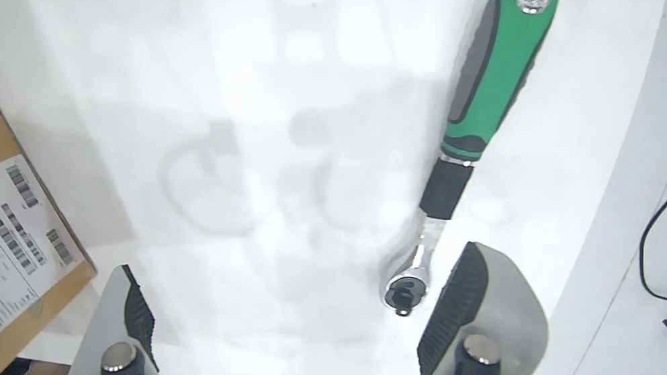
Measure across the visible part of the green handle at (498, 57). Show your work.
Real size ≈ 2.8 cm
Edge pixels: (470, 45), (528, 70)
Apparent size = √((528 − 470)² + (70 − 45)²) = 63 px
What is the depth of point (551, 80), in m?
0.154
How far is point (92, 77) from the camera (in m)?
0.195
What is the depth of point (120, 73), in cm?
19.1
